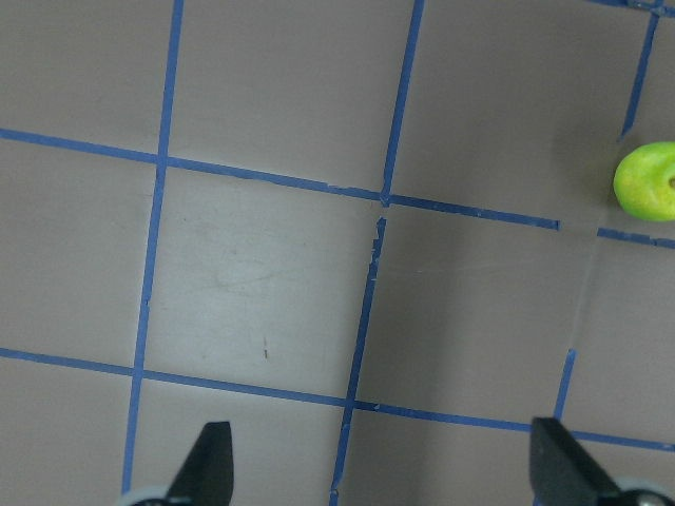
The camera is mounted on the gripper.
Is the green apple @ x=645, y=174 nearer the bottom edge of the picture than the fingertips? No
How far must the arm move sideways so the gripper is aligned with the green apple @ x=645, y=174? Right 27.9 centimetres
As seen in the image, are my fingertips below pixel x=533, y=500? No
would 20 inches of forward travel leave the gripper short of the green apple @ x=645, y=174 No
